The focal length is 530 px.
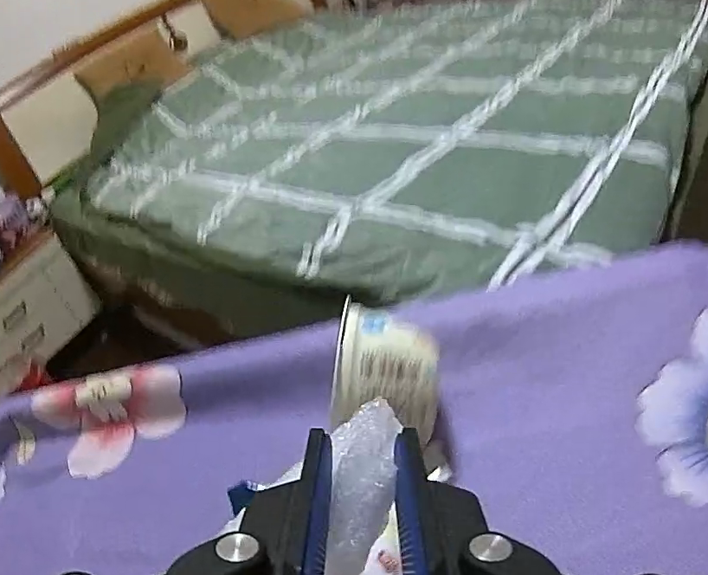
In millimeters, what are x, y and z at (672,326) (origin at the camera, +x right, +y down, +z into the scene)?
(195, 22, 283)

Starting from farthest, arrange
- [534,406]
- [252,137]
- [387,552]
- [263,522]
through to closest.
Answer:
[252,137], [534,406], [387,552], [263,522]

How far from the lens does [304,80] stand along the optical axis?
174.3cm

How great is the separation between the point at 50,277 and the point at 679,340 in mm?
1868

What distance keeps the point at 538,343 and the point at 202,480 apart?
0.235 meters

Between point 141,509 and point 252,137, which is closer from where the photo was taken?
point 141,509

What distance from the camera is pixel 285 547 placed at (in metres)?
0.079

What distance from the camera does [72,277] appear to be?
1713 millimetres

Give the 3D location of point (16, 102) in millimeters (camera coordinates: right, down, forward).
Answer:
(-1326, -745, 1698)

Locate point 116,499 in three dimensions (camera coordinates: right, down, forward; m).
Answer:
(-0.171, 0.150, 0.333)

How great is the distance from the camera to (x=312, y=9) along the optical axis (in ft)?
8.453

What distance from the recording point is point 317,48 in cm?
207.3

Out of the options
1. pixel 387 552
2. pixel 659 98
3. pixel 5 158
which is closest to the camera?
pixel 387 552

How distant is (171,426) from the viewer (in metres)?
0.374

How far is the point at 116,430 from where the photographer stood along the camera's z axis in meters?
0.388

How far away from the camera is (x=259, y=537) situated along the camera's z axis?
7.8cm

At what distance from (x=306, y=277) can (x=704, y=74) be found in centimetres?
105.2

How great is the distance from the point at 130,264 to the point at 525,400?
4.196 feet

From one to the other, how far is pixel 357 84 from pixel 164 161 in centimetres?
61.7

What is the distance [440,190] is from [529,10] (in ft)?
4.249

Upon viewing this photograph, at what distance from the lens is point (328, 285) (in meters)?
0.794

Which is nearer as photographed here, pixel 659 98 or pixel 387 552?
pixel 387 552

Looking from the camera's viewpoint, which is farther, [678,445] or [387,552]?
[678,445]
